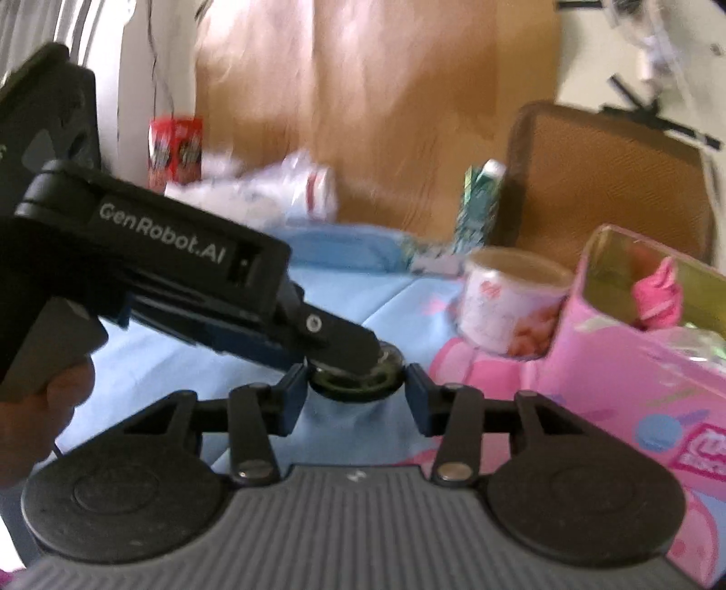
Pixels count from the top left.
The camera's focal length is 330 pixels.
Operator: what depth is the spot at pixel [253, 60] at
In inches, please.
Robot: 21.5 in.
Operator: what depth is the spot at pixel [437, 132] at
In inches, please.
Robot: 17.9 in.
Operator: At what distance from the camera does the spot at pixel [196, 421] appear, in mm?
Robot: 75 mm.
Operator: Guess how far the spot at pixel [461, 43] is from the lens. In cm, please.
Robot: 37.2 cm.
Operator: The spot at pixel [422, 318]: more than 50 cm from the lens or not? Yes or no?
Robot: No.
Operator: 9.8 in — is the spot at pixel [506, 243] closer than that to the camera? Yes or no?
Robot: No.
